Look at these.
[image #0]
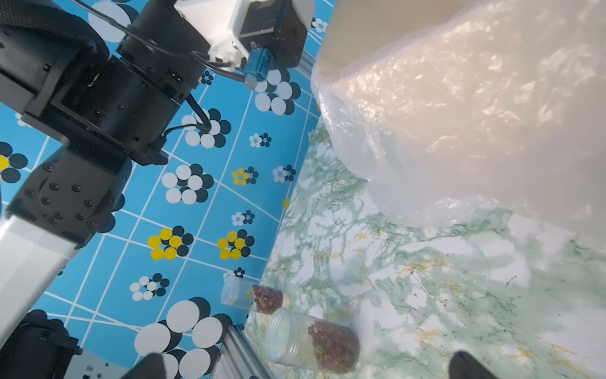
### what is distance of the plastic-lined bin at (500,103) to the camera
about 10.9 centimeters

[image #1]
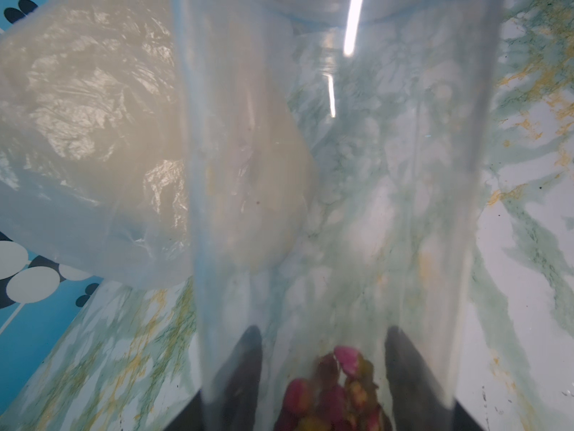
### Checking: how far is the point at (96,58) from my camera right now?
about 12.1 centimeters

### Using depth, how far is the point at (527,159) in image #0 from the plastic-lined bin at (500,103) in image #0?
about 2.3 centimeters

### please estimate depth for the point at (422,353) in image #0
about 33.5 centimeters

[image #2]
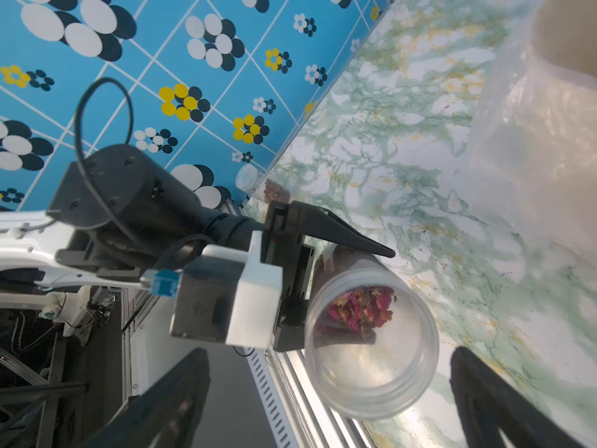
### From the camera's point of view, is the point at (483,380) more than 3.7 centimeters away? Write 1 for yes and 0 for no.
1

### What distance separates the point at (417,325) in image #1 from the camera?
about 20.4 centimeters

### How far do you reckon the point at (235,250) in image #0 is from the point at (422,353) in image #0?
about 55.0 centimeters

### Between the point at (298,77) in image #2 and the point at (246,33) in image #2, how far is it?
about 15.6 centimeters

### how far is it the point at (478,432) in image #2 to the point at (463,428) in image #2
about 0.7 centimeters

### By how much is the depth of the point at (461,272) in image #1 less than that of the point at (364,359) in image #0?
18.6 centimeters

